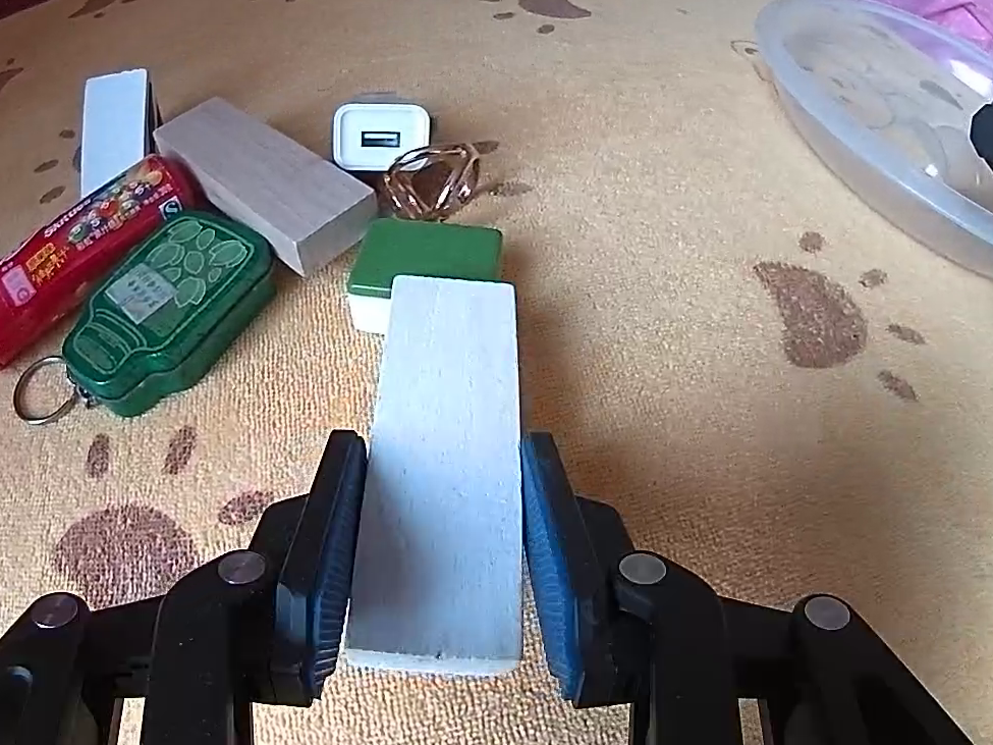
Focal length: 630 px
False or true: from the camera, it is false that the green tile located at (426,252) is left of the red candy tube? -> true
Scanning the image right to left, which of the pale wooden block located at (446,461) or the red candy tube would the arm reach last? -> the red candy tube
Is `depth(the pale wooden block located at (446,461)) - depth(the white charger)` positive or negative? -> negative
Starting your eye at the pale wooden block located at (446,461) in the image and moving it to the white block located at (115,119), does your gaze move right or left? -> left
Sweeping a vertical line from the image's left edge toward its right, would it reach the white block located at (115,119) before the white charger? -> yes
